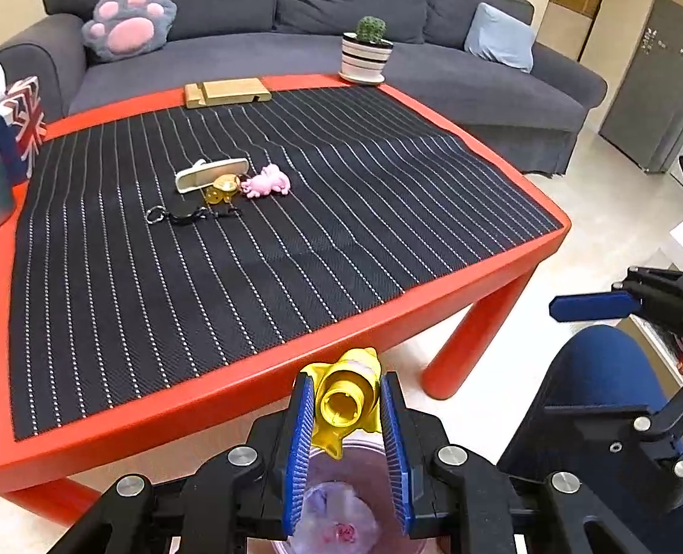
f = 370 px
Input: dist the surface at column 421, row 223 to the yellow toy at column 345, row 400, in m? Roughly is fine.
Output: Approximately 0.26 m.
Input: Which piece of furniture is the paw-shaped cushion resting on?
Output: The sofa
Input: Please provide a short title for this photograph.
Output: Robotic Gripper at Work in a Living Room
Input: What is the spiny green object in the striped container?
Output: It is a small cactus.
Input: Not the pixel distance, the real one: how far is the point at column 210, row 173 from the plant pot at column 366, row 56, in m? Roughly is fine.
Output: Estimated: 0.42 m.
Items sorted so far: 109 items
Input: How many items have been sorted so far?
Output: 109 items
